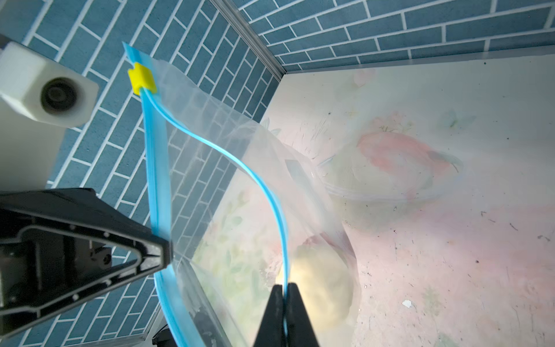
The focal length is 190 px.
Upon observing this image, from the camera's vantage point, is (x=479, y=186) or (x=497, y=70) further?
(x=497, y=70)

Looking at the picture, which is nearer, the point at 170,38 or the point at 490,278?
the point at 490,278

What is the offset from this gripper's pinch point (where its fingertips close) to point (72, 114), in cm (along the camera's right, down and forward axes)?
(-11.9, -8.6, 1.7)

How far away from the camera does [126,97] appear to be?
480 millimetres

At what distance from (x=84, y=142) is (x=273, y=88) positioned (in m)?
0.582

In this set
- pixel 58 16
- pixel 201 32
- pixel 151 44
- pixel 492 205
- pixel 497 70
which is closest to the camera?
pixel 492 205

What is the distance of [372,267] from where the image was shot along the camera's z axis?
13.21 inches

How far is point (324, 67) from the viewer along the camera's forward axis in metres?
0.611

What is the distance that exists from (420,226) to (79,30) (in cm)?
74.2

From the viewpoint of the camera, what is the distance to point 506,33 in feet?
1.046

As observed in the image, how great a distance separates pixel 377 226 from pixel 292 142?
304mm

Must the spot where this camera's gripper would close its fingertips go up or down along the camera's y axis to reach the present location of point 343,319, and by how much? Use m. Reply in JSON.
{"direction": "down", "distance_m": 0.032}

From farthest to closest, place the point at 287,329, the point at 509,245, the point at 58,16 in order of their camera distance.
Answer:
the point at 58,16 > the point at 509,245 > the point at 287,329

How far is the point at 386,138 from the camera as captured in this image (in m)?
0.395

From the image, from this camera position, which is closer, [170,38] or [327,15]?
[327,15]

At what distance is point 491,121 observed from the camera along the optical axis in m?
0.303

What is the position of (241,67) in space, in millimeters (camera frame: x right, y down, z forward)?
(-135, -355, 653)

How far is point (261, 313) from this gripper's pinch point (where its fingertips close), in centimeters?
28.8

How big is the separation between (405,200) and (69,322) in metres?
0.890

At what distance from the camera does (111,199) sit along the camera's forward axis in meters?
0.518

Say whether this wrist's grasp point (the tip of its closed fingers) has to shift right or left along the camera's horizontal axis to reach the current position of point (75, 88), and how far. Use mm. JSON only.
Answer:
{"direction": "left", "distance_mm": 115}

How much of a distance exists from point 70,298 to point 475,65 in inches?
22.17

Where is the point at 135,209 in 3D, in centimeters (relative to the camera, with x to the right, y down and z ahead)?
(-42.3, 7.4, 56.1)

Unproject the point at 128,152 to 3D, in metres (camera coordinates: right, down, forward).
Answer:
(-0.404, -0.071, 0.513)

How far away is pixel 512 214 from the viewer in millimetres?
258

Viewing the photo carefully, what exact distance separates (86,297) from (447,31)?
573mm

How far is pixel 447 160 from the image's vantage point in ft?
1.052
